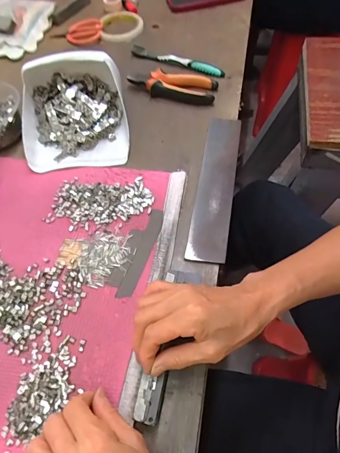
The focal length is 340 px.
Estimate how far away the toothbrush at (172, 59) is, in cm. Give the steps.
Edge pixels: (131, 49), (225, 73)
Real size across the line of sight ≈ 17.6 cm
Apparent size = √((225 - 131)² + (73 - 49)²) = 97 px
Distance = focal length · real size / apparent size = 340 · 17.6 / 97 = 61.7 cm
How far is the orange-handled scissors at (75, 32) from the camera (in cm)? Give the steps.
Edge pixels: (52, 36), (103, 26)
Real size across the line of sight ≈ 10.7 cm
Apparent size = √((103 - 52)² + (36 - 26)²) = 52 px
Distance = focal length · real size / apparent size = 340 · 10.7 / 52 = 70.0 cm
